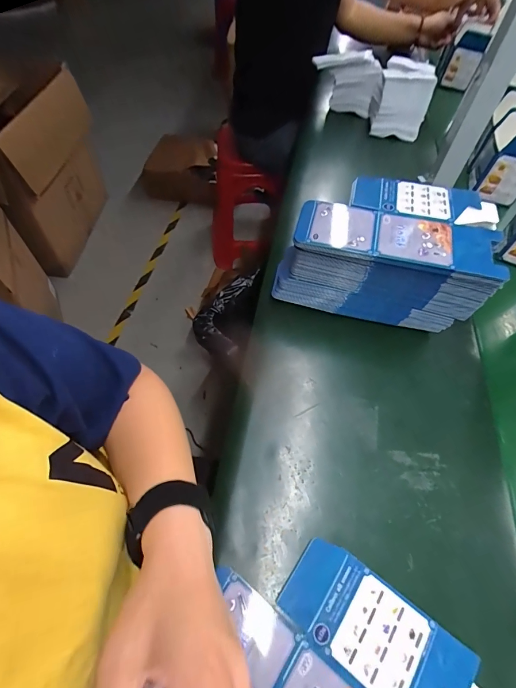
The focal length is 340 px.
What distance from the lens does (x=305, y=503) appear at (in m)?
0.358

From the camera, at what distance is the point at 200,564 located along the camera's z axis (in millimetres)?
194

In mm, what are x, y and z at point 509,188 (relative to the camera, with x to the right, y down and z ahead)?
(453, -280, 606)

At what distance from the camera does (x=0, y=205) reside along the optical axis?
46.73 inches

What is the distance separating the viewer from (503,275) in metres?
0.367

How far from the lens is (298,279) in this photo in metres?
0.461

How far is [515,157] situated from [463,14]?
1.811ft

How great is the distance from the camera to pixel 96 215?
1.434 metres

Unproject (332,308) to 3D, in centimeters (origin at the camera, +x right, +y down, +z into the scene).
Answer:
(10.8, -5.2, 48.4)

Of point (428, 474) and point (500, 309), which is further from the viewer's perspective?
point (500, 309)

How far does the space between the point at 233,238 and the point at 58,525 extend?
1.306 m

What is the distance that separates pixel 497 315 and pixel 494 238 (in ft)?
0.875

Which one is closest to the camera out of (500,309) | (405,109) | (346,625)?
(346,625)

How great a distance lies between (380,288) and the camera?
433 mm

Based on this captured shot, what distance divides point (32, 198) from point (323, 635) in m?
1.509

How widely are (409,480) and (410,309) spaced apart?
0.213 meters

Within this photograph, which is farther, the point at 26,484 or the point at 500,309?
the point at 500,309

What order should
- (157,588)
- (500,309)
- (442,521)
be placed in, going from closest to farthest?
(157,588) < (442,521) < (500,309)

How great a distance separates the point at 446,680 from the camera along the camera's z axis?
281mm

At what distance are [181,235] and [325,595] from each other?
1.424 metres

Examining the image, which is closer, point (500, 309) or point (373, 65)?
point (500, 309)

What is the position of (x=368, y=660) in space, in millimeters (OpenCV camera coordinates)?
(96, 274, 290)

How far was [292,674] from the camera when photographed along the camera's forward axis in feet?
0.935
